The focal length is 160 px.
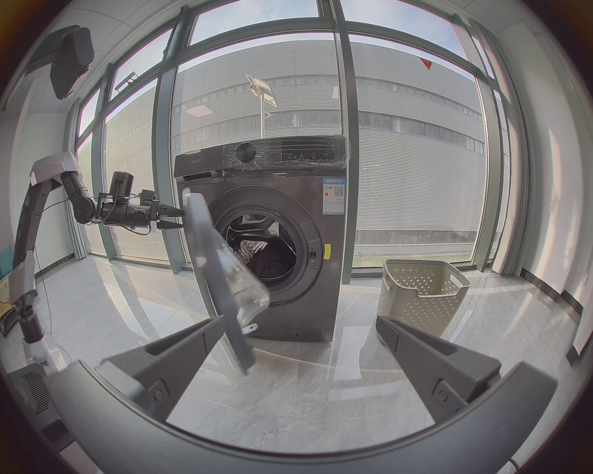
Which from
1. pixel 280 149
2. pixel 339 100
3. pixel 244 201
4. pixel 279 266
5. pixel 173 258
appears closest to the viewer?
pixel 280 149

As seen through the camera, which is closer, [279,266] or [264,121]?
[279,266]

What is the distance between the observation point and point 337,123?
91.5 centimetres

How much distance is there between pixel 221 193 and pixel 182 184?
0.168 metres

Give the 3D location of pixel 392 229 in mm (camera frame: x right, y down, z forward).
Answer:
(691, -53, 1063)

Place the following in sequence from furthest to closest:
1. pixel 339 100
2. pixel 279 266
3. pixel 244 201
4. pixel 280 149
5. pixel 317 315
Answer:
1. pixel 339 100
2. pixel 279 266
3. pixel 317 315
4. pixel 244 201
5. pixel 280 149

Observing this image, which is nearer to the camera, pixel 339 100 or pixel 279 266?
pixel 279 266

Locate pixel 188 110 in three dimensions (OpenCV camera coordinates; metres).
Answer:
(-0.875, -1.012, 0.922)

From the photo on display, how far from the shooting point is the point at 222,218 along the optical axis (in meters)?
0.506

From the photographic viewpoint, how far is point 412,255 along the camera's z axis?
1129mm

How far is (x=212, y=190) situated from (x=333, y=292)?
539 millimetres

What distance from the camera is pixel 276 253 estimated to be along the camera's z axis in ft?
2.242

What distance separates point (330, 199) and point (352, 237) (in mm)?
621

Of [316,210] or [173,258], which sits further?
[173,258]

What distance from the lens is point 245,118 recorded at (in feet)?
3.074

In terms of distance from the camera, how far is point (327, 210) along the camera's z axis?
1.528 ft

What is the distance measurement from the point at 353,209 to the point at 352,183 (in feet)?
0.523

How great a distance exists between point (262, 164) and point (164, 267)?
161.7cm

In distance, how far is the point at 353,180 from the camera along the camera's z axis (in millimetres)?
896

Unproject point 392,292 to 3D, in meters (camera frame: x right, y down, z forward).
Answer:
(0.369, 0.216, 0.547)

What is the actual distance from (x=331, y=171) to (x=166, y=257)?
176.1cm

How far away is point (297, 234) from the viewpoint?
1.655ft

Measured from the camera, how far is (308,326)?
615 mm
